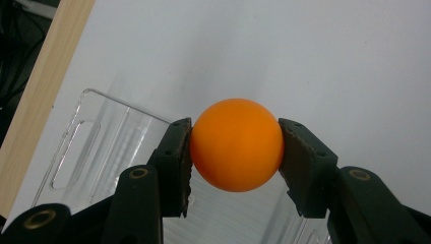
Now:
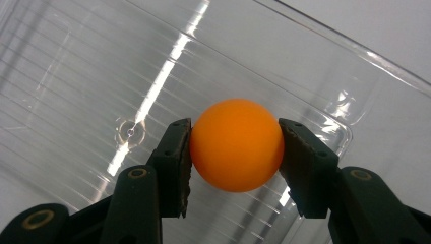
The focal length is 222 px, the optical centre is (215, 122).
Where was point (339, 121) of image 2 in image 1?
hidden
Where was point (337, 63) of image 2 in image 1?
hidden
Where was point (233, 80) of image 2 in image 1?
hidden
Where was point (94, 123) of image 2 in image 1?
hidden
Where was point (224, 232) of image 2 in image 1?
out of view
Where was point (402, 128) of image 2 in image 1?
hidden
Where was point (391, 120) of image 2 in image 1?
hidden
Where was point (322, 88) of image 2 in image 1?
hidden
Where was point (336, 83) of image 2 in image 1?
hidden
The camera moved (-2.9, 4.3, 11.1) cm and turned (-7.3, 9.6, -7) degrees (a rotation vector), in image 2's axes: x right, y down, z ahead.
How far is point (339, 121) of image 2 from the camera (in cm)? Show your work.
Match in image 1: hidden, so can't triangulate
Depth by eye ≈ 15.0 cm
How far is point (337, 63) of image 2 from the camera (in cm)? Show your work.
Match in image 1: hidden, so can't triangulate
Depth by eye ≈ 15.0 cm
